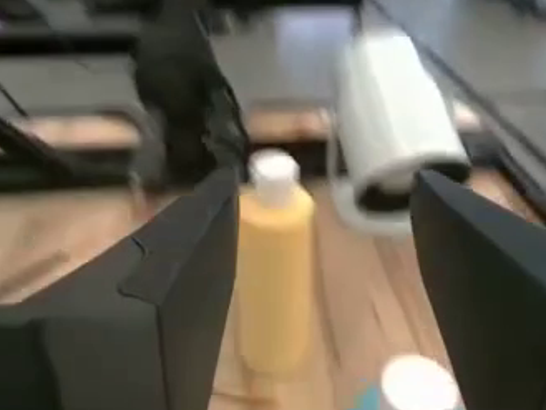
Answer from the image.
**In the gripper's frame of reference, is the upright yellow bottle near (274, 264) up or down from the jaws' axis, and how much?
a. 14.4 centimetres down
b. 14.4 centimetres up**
a. 14.4 centimetres down

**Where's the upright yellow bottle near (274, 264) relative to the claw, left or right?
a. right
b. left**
b. left

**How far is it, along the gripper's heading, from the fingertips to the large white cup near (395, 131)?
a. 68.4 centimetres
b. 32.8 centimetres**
b. 32.8 centimetres

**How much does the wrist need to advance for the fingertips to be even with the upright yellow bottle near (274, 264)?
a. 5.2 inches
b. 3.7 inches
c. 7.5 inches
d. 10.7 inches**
c. 7.5 inches

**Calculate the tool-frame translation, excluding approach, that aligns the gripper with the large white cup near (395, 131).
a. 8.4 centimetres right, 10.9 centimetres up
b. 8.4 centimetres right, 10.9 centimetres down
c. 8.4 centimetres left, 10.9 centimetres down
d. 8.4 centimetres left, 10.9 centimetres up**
b. 8.4 centimetres right, 10.9 centimetres down

